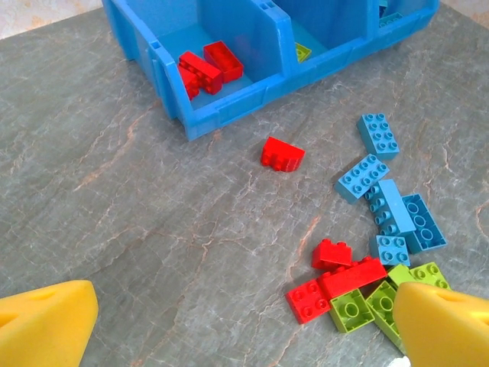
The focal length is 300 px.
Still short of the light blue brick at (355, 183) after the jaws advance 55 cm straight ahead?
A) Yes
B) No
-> B
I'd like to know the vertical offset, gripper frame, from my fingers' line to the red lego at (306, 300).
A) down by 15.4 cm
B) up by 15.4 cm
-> A
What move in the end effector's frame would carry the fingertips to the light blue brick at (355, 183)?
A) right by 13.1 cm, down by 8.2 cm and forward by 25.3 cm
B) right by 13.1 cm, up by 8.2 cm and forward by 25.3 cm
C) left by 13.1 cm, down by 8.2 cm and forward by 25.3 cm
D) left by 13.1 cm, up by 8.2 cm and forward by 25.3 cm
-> A
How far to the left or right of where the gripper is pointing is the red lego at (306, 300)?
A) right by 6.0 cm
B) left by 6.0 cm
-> A
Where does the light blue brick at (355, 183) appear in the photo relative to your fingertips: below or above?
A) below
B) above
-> B
